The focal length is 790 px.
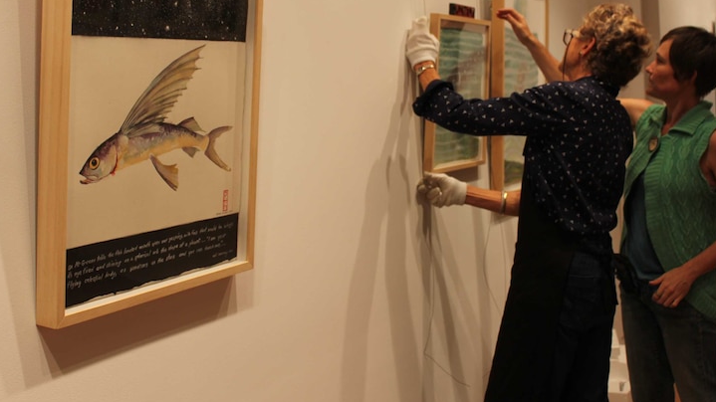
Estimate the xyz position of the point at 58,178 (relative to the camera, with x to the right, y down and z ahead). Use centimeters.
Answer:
(-43, -3, 115)

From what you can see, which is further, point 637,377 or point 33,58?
point 637,377

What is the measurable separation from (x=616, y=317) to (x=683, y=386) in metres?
1.84

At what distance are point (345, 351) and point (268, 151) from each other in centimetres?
62

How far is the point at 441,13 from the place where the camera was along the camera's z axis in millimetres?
2394

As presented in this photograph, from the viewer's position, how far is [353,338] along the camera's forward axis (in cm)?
207

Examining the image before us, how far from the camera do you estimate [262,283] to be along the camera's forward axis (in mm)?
1719

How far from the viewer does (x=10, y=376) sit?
3.88ft

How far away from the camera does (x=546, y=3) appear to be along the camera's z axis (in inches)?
119

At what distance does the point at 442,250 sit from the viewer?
2505 millimetres

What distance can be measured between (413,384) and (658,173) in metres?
0.96

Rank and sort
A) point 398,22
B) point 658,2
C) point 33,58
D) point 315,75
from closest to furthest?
point 33,58 → point 315,75 → point 398,22 → point 658,2

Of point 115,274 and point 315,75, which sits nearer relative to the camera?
point 115,274

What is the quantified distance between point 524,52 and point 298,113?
138 centimetres

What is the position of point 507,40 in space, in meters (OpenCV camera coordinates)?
(0.52, -0.57, 2.74)

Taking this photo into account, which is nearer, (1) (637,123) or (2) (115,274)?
(2) (115,274)

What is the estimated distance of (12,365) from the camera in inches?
46.7

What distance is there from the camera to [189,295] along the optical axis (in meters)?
1.52

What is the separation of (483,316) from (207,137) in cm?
165

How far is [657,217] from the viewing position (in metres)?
2.26

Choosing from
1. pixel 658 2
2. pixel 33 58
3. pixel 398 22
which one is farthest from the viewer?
pixel 658 2

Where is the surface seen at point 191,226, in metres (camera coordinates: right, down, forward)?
(-0.30, 0.05, 1.44)

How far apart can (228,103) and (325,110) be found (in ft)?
1.44
